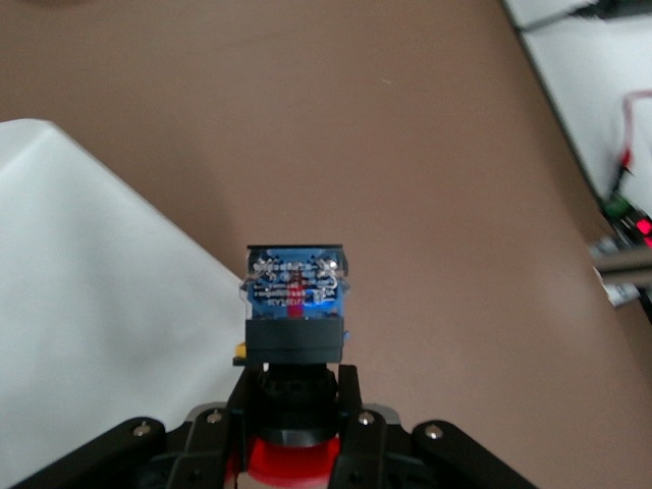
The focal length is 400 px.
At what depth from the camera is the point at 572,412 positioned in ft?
1.50

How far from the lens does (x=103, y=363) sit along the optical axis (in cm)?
28.7

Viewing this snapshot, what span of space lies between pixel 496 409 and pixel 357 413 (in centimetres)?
40.1

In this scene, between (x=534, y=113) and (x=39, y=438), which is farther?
(x=534, y=113)

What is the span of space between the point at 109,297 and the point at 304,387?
0.748 feet

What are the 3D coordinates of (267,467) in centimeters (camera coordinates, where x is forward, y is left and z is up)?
(12.5, 2.0, -7.1)

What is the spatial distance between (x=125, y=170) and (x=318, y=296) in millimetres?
409

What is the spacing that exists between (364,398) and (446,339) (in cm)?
11.7

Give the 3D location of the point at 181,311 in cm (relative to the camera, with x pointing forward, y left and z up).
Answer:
(29.9, 11.1, -4.9)

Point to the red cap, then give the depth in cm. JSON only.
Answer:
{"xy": [290, 464], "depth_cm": 12.6}

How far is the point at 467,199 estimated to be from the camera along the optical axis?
0.49m

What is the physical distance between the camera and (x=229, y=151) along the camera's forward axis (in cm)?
47.0

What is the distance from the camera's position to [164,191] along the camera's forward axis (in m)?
0.46

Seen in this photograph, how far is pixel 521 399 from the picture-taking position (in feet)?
1.49

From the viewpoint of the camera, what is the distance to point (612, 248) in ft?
1.61

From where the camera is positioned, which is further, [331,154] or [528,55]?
[528,55]

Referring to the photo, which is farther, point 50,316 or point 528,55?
point 528,55

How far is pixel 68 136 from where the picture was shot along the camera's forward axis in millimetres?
455
